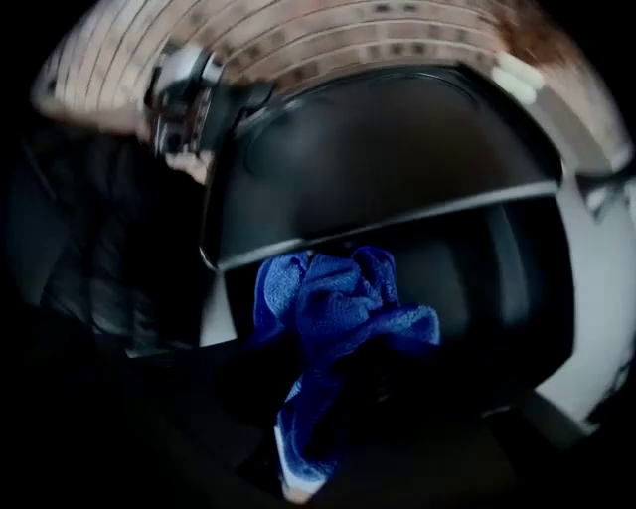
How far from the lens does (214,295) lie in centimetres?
20.3

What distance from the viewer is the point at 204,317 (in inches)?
8.20

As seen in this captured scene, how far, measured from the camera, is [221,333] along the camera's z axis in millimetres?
188

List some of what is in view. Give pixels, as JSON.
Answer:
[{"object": "tray", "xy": [397, 148]}, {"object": "bunched blue cloth", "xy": [333, 302]}]
